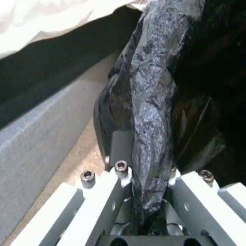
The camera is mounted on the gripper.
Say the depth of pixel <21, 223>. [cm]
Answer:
41.4
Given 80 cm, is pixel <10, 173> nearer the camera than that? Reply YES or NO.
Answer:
YES
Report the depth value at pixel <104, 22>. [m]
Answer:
0.524
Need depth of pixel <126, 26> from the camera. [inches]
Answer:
25.6
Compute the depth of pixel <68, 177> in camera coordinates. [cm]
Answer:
50.0
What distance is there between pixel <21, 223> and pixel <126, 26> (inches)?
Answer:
23.3
